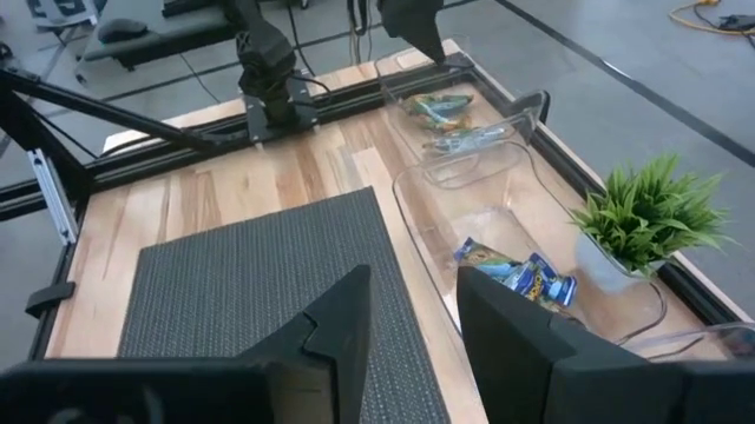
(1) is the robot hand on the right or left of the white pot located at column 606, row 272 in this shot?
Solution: left
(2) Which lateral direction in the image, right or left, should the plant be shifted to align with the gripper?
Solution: left
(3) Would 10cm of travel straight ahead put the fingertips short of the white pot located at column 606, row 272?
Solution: yes
